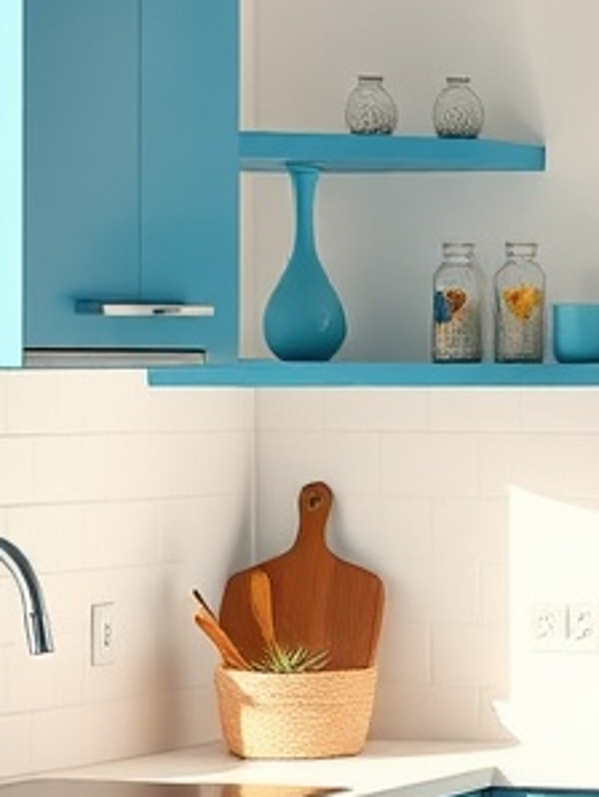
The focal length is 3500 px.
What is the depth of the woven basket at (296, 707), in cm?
651.6
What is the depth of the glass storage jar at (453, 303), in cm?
671.9
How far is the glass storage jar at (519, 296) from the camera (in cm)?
669.5
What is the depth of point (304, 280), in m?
6.69
